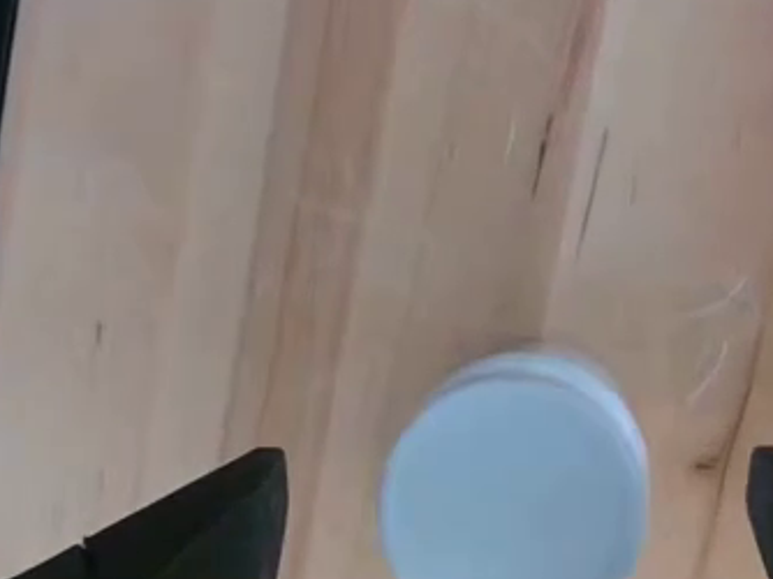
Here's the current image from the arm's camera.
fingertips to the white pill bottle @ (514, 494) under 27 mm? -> yep
